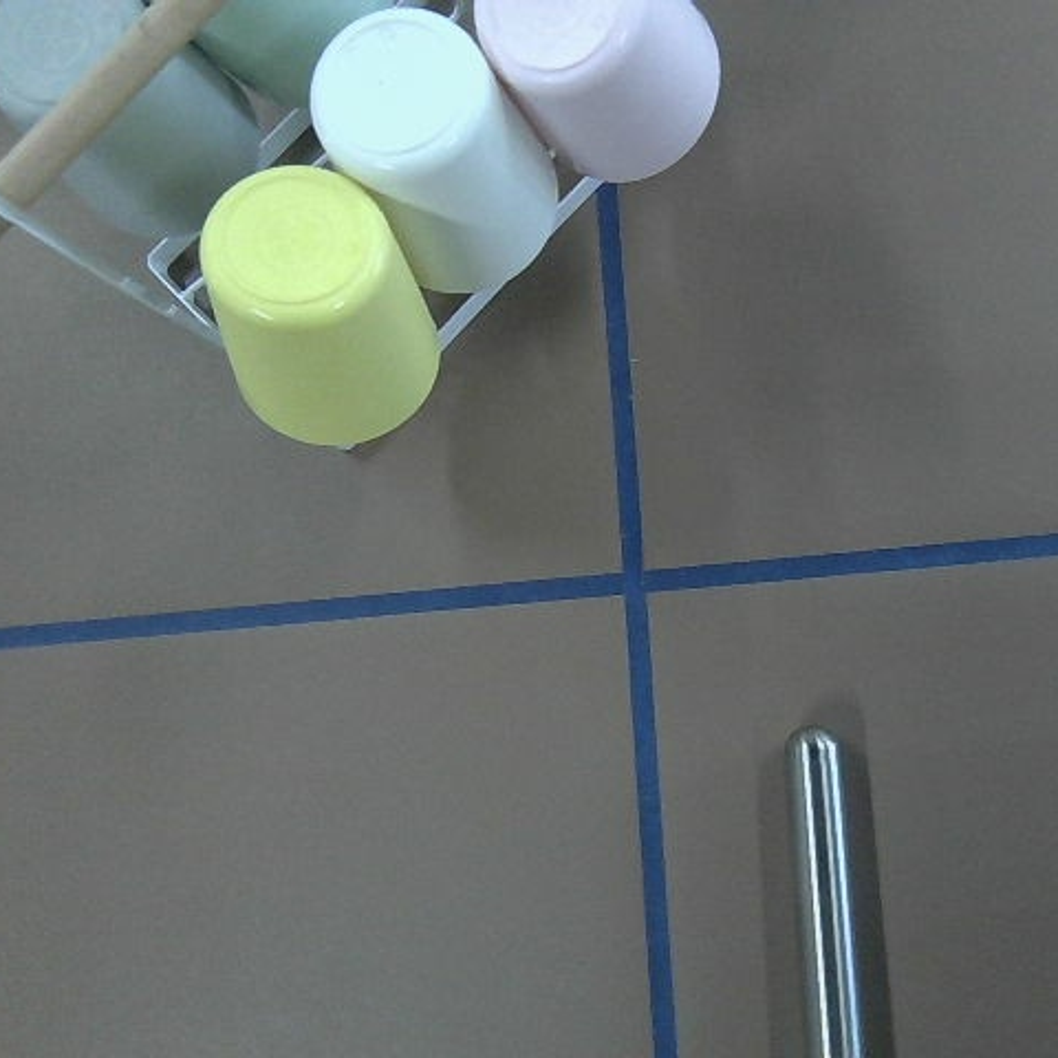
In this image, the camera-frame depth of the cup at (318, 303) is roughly 31.5 cm.
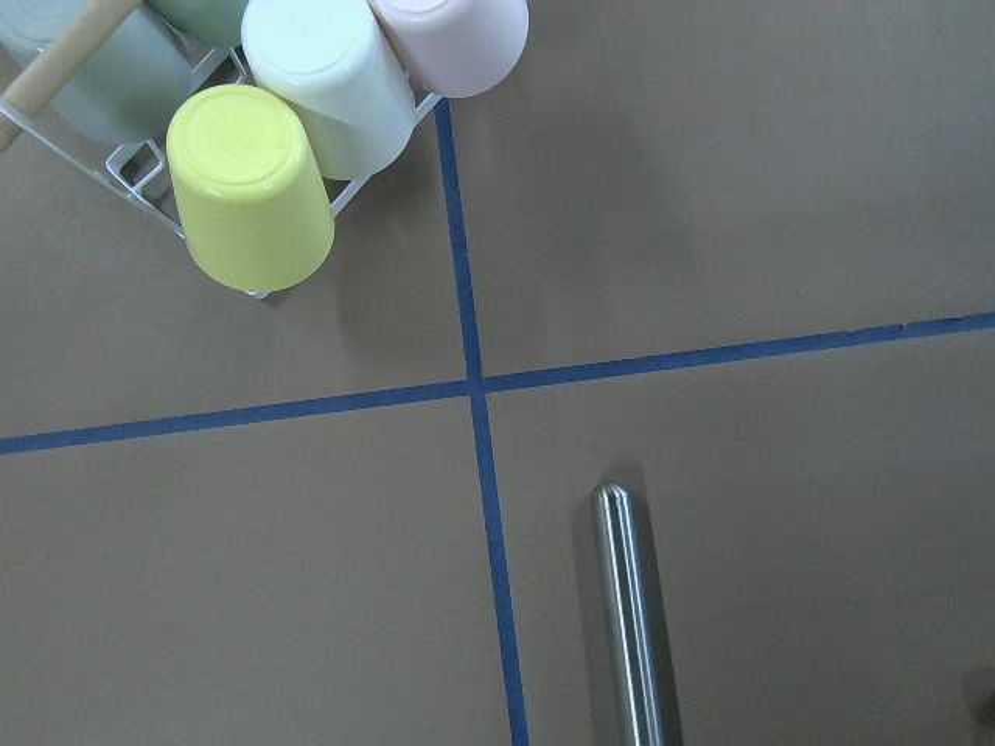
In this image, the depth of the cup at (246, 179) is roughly 30.2 cm.
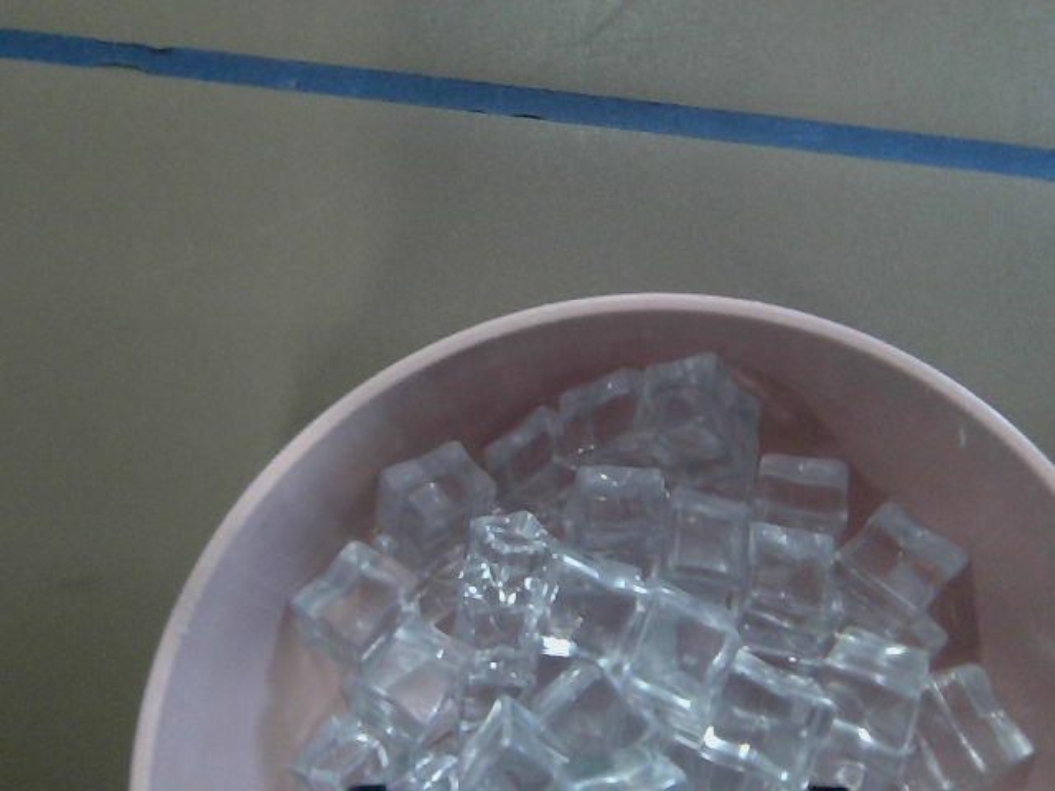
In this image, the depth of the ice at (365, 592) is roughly 19.4 cm.
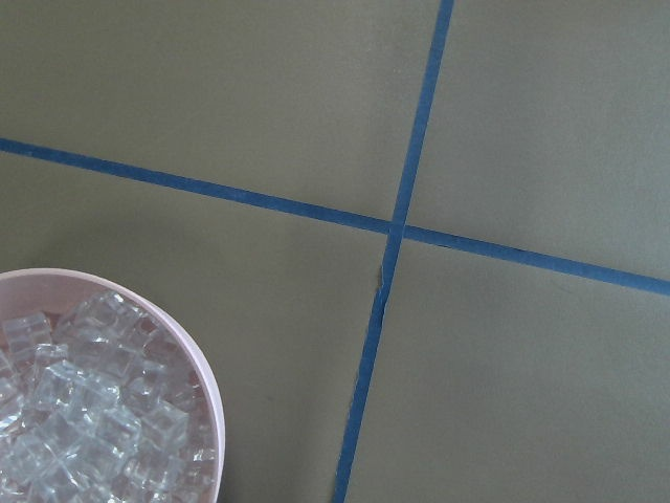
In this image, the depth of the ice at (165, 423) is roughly 29.2 cm.
